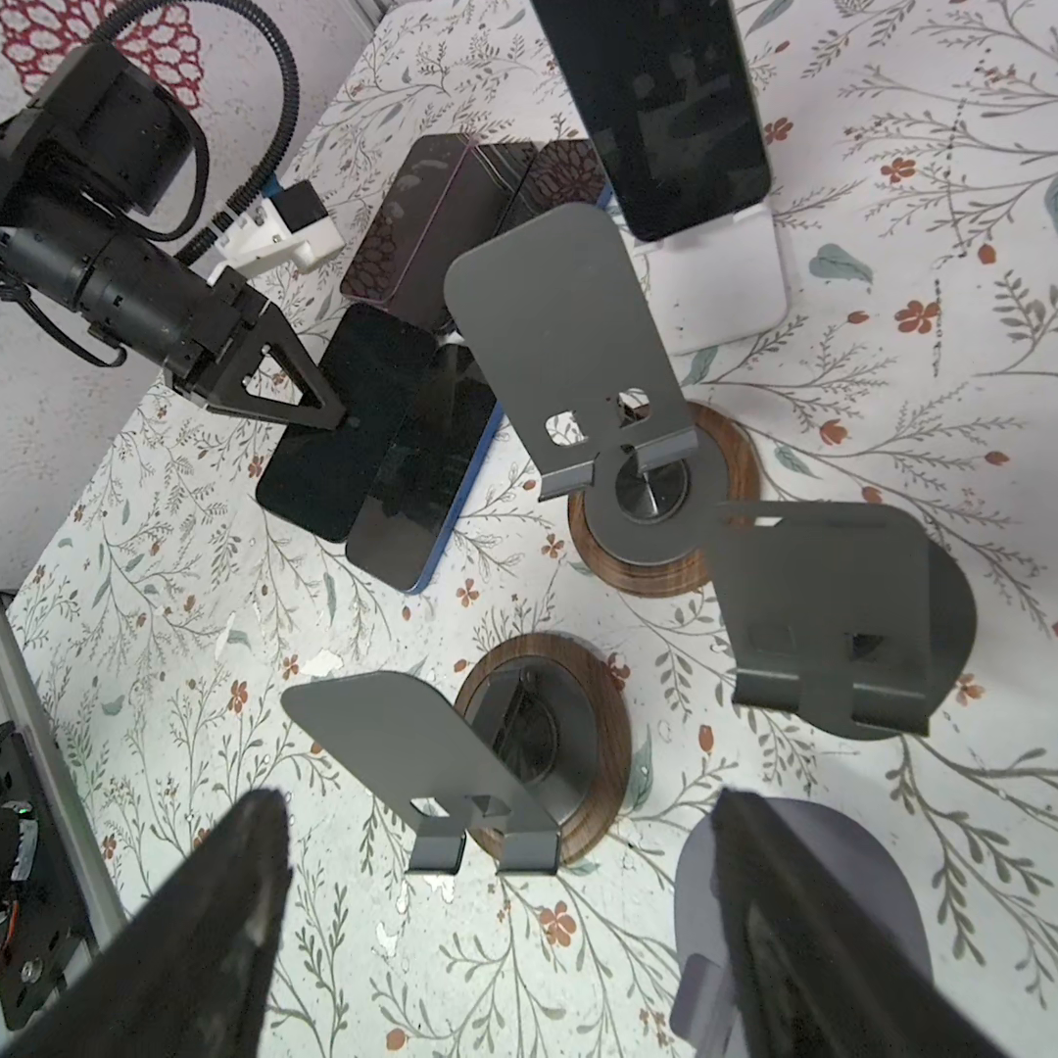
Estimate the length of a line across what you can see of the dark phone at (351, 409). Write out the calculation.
Physical size ≈ 15.1 cm
Endpoints: (295, 524), (397, 319)
Size in pixels = √((397 - 295)² + (524 - 319)²) = 229 px
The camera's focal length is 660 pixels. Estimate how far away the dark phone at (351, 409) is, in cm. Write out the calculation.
Distance from the camera = focal length × physical size / size in pixels = 660 × 15.1 / 229 = 43.5 cm
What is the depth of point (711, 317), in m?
0.335
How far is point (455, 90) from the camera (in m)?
0.571
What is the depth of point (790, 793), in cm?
24.7
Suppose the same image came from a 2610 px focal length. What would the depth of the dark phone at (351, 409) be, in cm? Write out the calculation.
Distance from the camera = focal length × physical size / size in pixels = 2610 × 15.1 / 229 = 172.1 cm
